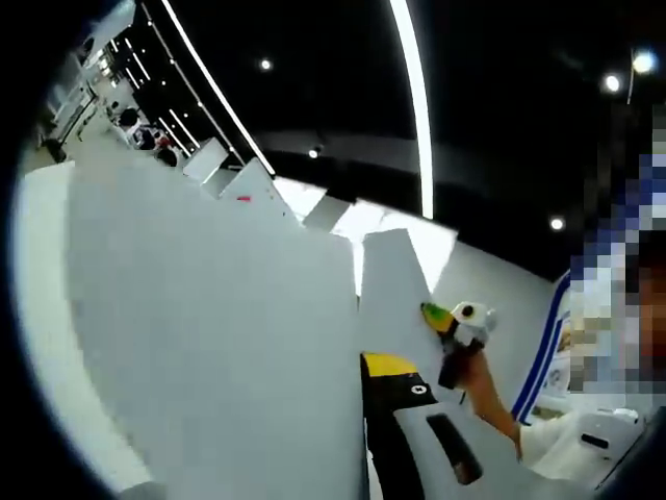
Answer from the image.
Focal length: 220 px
> distance camera pixel (400, 351)
Answer in feet. Tell me briefly.
Depth: 0.8 feet.
> depth from camera for pixel (412, 175)
Answer in feet. Tell me briefly.
Maybe 8.5 feet.
> Which object has the greater depth, pixel (409, 347) or pixel (503, 328)? Tell me briefly.
It's pixel (503, 328).
> Report the depth value at pixel (435, 250). Answer in feet. Tell me briefly.
Its depth is about 9.2 feet.
> Depth estimate for pixel (228, 147), please. Answer in feet. Tell me briefly.
Pixel (228, 147) sits about 15.3 feet away.
